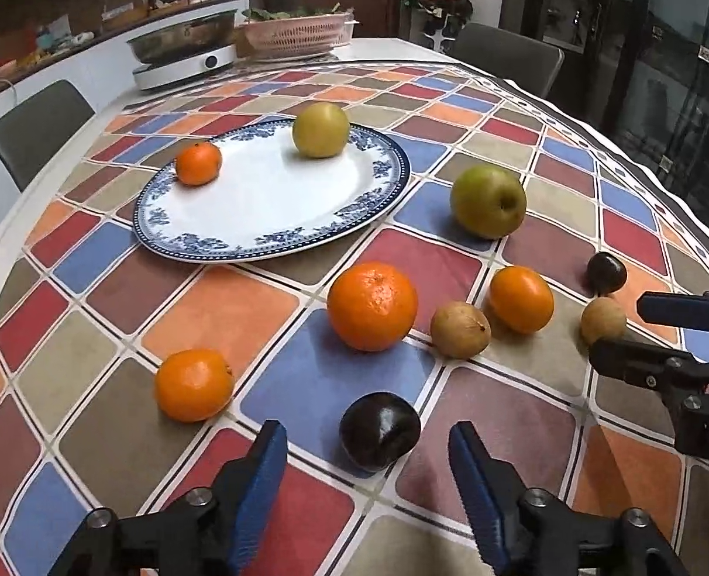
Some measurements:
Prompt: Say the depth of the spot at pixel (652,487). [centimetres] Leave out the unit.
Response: 10.8

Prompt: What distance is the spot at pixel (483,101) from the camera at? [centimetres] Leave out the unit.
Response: 46.9

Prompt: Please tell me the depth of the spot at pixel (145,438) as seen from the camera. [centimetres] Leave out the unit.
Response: 13.4

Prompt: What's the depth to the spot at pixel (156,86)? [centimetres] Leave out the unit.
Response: 60.9

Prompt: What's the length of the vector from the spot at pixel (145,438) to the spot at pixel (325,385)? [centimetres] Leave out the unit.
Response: 8.9

